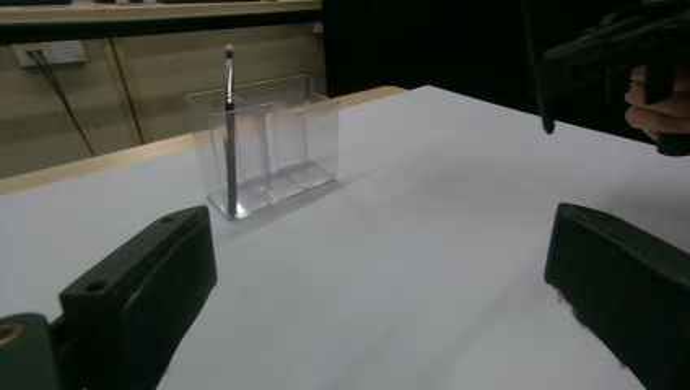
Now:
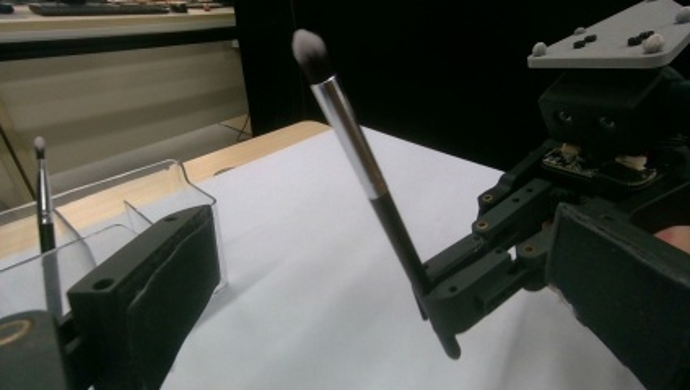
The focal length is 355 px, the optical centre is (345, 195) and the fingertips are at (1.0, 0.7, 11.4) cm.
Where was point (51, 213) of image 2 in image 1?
[232, 94]
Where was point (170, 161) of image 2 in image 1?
[305, 76]
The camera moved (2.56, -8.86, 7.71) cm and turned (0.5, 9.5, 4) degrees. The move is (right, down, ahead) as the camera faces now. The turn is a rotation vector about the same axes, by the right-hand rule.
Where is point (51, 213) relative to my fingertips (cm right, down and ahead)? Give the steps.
Same point in image 1: (232, 94)
Lens distortion: small
With the camera's turn undone = (232, 94) rotated by (-0.5, -9.5, -4) degrees = (156, 101)
Disparity in y = 101 - 213 = -112 px
Pixels from centre = 101 - 195 = -94 px
Depth = (focal length × move down - pixels from centre × move ahead) / disparity = (355 × (-8.86) - (-94) × 7.71) / (-112) = (-3145.3 - (-724.74)) / (-112) = -2420.56 / (-112) = 21.6 cm
Right of the camera ≈ -18.2 cm
Down from the camera ≈ 1.1 cm
Offset = (right, down, depth) - fingertips = (-18.2, 1.1, 21.6) - (1.0, 0.7, 11.4) = (-19.2, 0.4, 10.2) cm
If I closed now, would that point be between the fingertips? no
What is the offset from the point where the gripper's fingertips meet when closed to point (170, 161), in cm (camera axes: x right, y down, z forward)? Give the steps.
Same point in image 1: (305, 76)
Lens distortion: small
With the camera's turn undone = (305, 76) rotated by (-0.5, -9.5, -4) degrees = (235, 81)
Disparity in y = 81 - 161 = -80 px
Pixels from centre = 81 - 195 = -114 px
Depth = (focal length × move down - pixels from centre × move ahead) / disparity = (355 × (-8.86) - (-114) × 7.71) / (-80) = (-3145.3 - (-878.94)) / (-80) = -2266.36 / (-80) = 28.3 cm
Right of the camera ≈ -14.2 cm
Down from the camera ≈ -2.7 cm
Offset = (right, down, depth) - fingertips = (-14.2, -2.7, 28.3) - (1.0, 0.7, 11.4) = (-15.2, -3.4, 16.9) cm
If I closed now, would that point be between the fingertips? no
